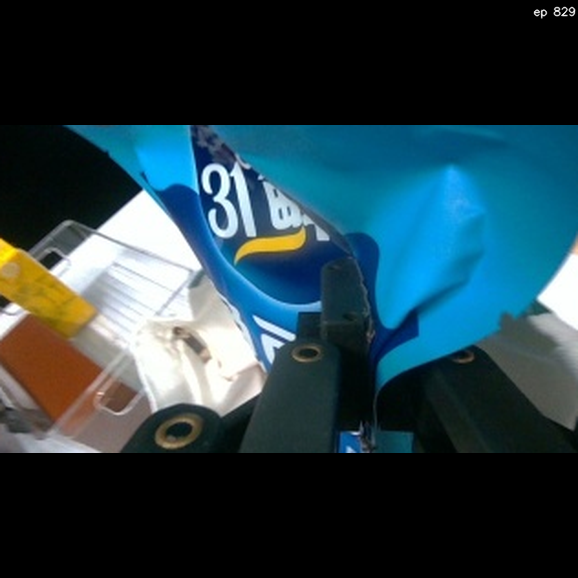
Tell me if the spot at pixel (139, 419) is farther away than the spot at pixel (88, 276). Nope
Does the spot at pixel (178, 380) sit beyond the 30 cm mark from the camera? Nope
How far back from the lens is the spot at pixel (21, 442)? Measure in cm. 39.6 cm
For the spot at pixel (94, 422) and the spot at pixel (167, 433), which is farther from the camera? The spot at pixel (94, 422)
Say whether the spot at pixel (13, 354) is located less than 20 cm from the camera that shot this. Nope
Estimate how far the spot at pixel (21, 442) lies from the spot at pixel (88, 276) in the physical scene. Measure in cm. 21.5 cm
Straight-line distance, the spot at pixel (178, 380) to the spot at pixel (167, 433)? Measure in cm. 20.5 cm
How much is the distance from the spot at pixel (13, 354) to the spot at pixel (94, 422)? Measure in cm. 14.2 cm
